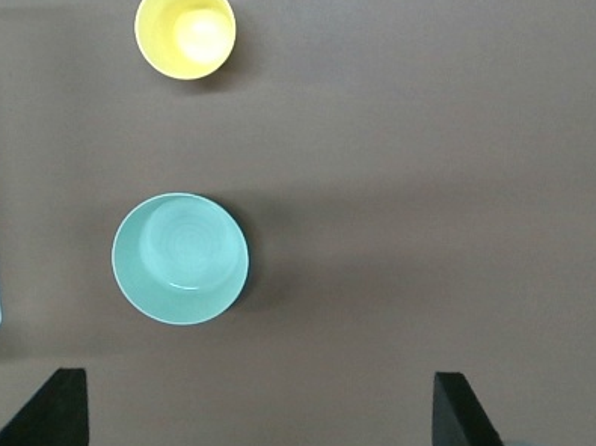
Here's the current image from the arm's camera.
[request] In a selfie-style mirrored version of this photo, is the bowl at <180, 258> on the right side?
[reply] yes
[request] Swinging the camera right or left would put the bowl at <180, 258> farther from the centre of view. Which is it?
[reply] right
